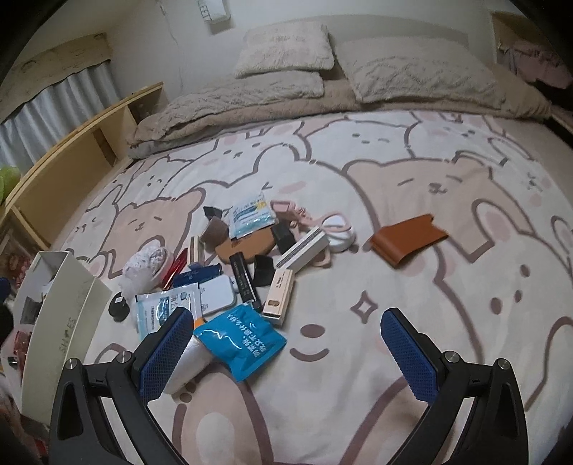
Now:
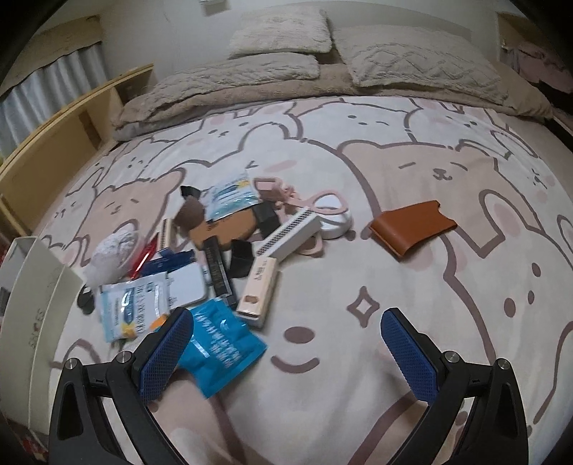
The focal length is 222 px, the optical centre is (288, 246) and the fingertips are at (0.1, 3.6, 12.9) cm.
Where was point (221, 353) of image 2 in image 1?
[250, 345]
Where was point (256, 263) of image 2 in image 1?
[276, 274]
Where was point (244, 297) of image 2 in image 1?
[268, 301]
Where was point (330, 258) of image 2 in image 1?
[336, 268]
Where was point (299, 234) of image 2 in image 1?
[311, 249]
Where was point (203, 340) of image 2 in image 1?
[236, 336]
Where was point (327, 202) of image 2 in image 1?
[334, 221]
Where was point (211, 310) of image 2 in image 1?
[241, 313]
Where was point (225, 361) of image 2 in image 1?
[253, 352]
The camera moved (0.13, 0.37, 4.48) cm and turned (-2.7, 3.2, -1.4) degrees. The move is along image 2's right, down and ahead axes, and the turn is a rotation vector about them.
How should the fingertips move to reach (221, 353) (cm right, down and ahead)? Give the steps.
Match in image 1: (250, 345)
Lens distortion: too large to triangulate
Estimated depth ≈ 13.7 cm
Right of the camera ≈ -4.7 cm
Down from the camera ≈ 7.5 cm
From the fingertips = (right, down, depth) - fingertips = (-4.7, 7.5, 13.7) - (0.1, 3.6, 12.9) = (-4.8, 3.9, 0.8) cm
Between the fingers? no
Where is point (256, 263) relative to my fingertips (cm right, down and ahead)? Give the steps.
Match in image 1: (276, 274)
Lens distortion: small
With the camera's turn undone = (276, 274) rotated by (2.7, -3.2, 1.4) degrees = (263, 263)
Disparity in x = 263 - 256 = 7 px, too small to triangulate
Estimated depth ≈ 19.2 cm
Right of the camera = (x - centre x) * depth / focal length = (256 - 288) * 19.2 / 222 = -2.8 cm
Down from the camera = (y - centre y) * depth / focal length = (263 - 246) * 19.2 / 222 = 1.5 cm
From the fingertips = (right, down, depth) - fingertips = (-2.8, 1.5, 19.2) - (0.1, 3.6, 12.9) = (-2.9, -2.1, 6.3) cm
Between the fingers? no
